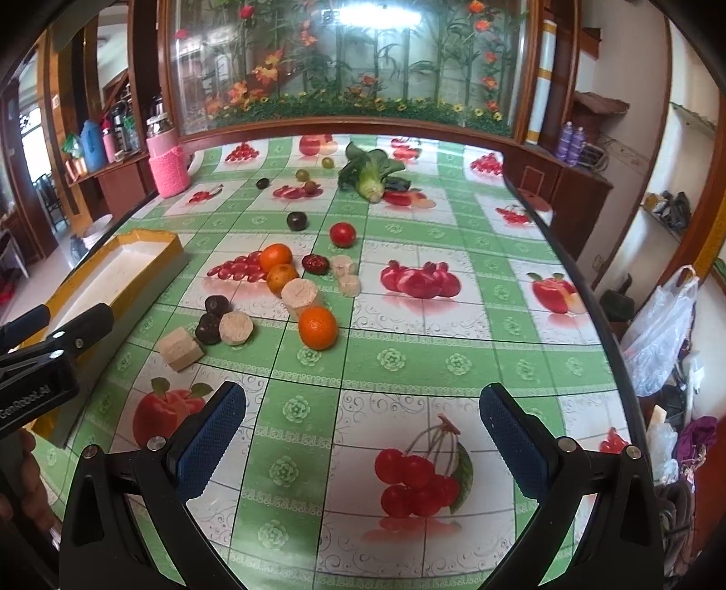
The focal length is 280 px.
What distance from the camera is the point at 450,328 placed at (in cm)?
25.1

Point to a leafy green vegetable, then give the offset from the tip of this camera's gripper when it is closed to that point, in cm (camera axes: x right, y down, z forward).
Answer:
(370, 170), offset (1.4, -24.6, 27.9)

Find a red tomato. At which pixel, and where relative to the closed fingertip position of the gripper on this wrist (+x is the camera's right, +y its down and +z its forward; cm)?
(342, 233), offset (-2.2, -11.6, 18.4)

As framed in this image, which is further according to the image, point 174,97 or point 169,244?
point 174,97

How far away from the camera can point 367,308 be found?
266 millimetres

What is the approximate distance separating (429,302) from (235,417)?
0.714 ft

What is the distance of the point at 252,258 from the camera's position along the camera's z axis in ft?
1.024

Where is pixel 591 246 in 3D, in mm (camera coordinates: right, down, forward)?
(1366, -333, 1208)

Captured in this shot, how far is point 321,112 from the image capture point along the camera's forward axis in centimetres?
108.0

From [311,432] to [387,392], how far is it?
0.065 meters

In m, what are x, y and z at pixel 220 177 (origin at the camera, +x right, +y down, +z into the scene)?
(-0.310, -0.276, 0.515)

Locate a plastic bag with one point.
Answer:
(662, 326)

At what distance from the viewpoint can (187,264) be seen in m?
0.306

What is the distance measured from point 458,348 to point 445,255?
13.6 centimetres

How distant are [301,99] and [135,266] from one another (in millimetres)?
1188

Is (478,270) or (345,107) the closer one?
(478,270)

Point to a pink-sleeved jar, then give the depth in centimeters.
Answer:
(166, 161), 40.7 centimeters

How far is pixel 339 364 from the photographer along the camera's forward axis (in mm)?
223

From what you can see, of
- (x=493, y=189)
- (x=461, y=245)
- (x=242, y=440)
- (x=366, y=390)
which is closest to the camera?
(x=242, y=440)

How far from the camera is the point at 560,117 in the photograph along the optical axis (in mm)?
919

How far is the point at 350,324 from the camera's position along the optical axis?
251 mm
